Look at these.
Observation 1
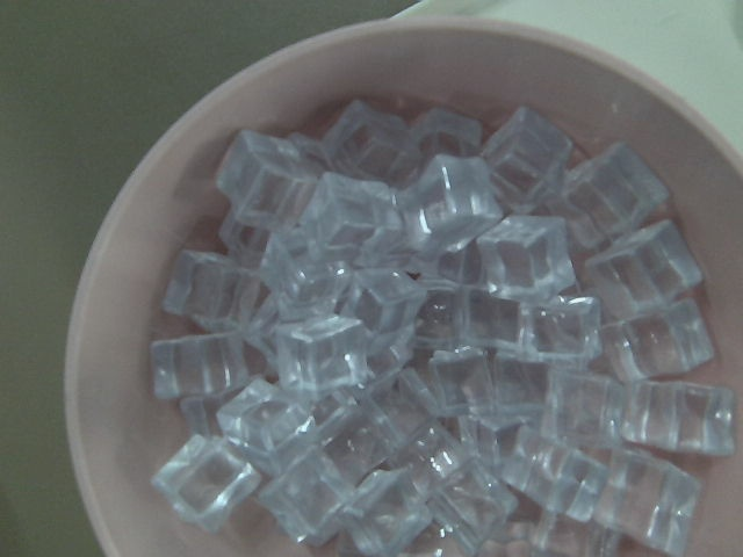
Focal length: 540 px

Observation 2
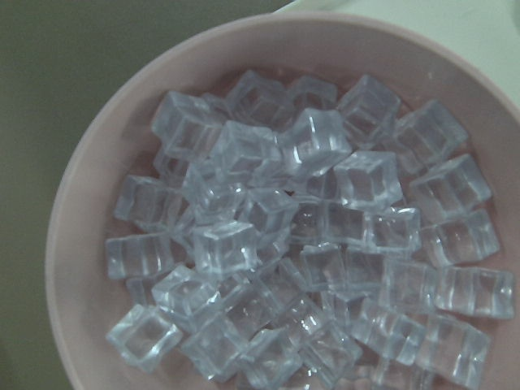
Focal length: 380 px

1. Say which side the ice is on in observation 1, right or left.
Left
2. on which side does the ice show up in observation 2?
Left
